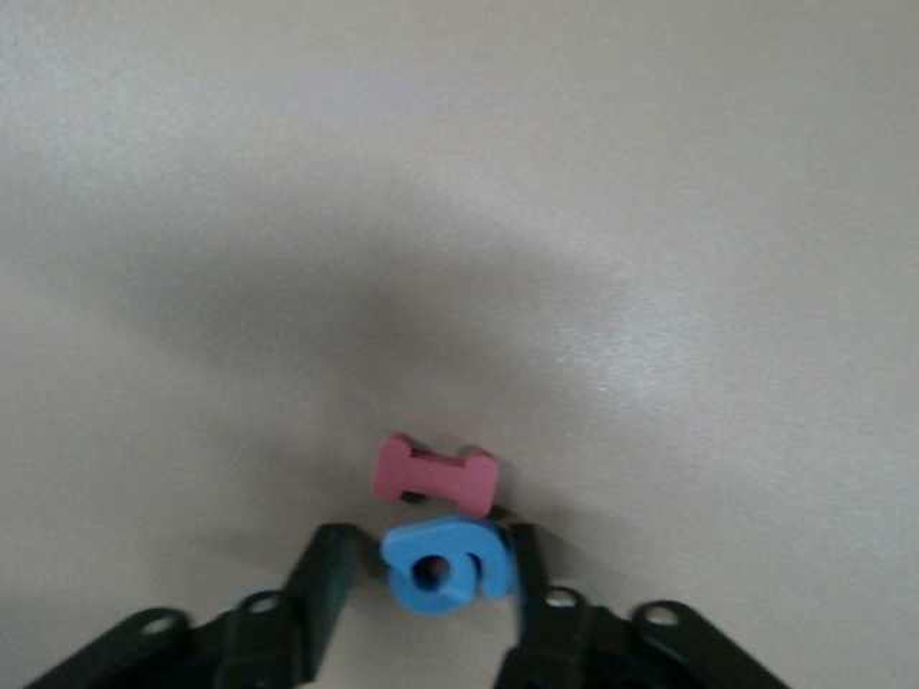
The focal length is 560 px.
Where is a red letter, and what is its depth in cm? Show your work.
Location: (434, 477)
Endpoints: (377, 463), (495, 488)
Size in the image = √((495 − 377)² + (488 − 463)²) = 121 px
True size ≈ 3.0 cm
Distance = focal length × true size ÷ size in the image = 560 × 3.0 ÷ 121 = 13.9 cm
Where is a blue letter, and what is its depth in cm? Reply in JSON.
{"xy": [447, 564], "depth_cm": 14.6}
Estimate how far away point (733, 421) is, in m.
0.149
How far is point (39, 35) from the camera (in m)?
0.142
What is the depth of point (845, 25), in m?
0.141
